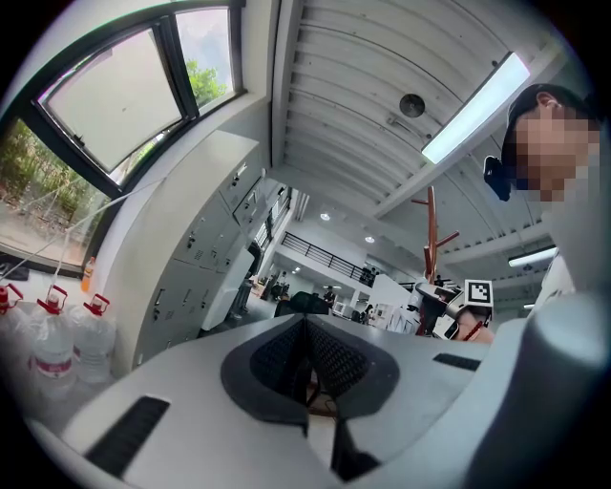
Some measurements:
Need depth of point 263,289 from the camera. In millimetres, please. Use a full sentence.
Point 263,289 has a depth from the camera of 4658 mm.

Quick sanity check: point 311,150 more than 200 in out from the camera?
No

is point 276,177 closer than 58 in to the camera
No

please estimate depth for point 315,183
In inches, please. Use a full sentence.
In camera coordinates, point 315,183 has a depth of 90.7 in.

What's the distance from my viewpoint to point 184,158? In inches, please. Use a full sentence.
From the lens, point 184,158 is about 28.7 in away.

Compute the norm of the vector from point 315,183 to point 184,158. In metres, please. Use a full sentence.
The straight-line distance between point 315,183 and point 184,158 is 1.916 m.

